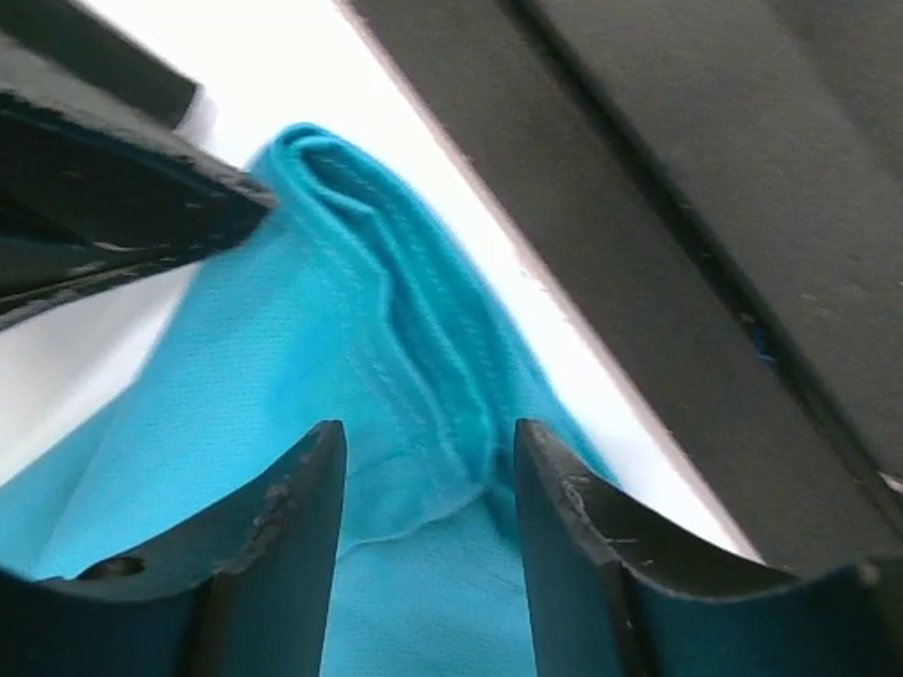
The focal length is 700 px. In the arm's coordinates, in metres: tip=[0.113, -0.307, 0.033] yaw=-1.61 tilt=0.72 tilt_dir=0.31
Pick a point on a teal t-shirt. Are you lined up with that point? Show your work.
Teal t-shirt: pixel (394, 334)
Going straight down, the gripper lands at: (448, 414)
Offset right in the image ≈ -0.013 m
Offset up in the image ≈ 0.020 m
Image right, in the arm's axes = (cos(yaw), sin(yaw)) = (cos(-1.61), sin(-1.61)) = (-0.039, -0.999)
Image up, in the arm's axes = (-sin(yaw), cos(yaw)) = (0.999, -0.039)
Move = offset right × image right + offset up × image up = -0.013 × (-0.039, -0.999) + 0.020 × (0.999, -0.039) = (0.020, 0.012) m
Target = tip + move = (0.113, -0.307) + (0.020, 0.012) = (0.133, -0.295) m
Distance to move = √(0.020² + 0.012²) = 0.023 m
Lined up (within 0.02 m)? 0.023 ≥ 0.02, so no
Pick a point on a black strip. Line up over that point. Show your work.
Black strip: pixel (717, 191)
Going straight down, the gripper lands at: (448, 414)
Offset right in the image ≈ 0.056 m
Offset up in the image ≈ 0.051 m
Image right, in the arm's axes = (cos(yaw), sin(yaw)) = (cos(-1.61), sin(-1.61)) = (-0.039, -0.999)
Image up, in the arm's axes = (-sin(yaw), cos(yaw)) = (0.999, -0.039)
Move = offset right × image right + offset up × image up = 0.056 × (-0.039, -0.999) + 0.051 × (0.999, -0.039) = (0.049, -0.058) m
Target = tip + move = (0.113, -0.307) + (0.049, -0.058) = (0.162, -0.365) m
Distance to move = √(0.049² + (-0.058)²) = 0.076 m
Lined up already (within 0.02 m)? 0.076 ≥ 0.02, so no
